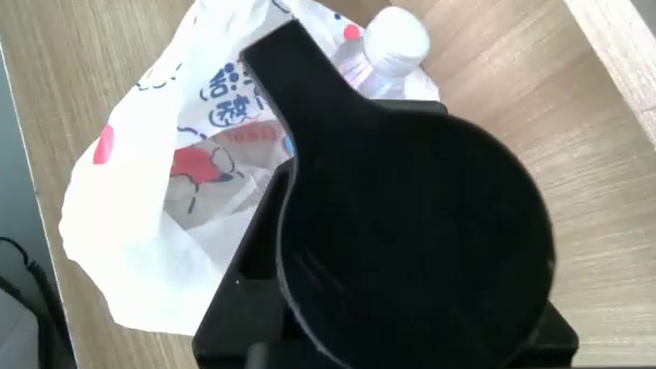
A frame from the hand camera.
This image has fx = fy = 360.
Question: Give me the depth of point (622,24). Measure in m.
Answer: 0.257 m

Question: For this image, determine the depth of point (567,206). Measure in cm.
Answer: 39.8 cm

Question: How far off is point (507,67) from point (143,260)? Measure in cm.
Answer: 43.6 cm

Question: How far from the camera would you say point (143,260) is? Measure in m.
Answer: 0.211 m

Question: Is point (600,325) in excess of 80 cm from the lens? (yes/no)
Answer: no

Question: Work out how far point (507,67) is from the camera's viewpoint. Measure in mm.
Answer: 430 mm

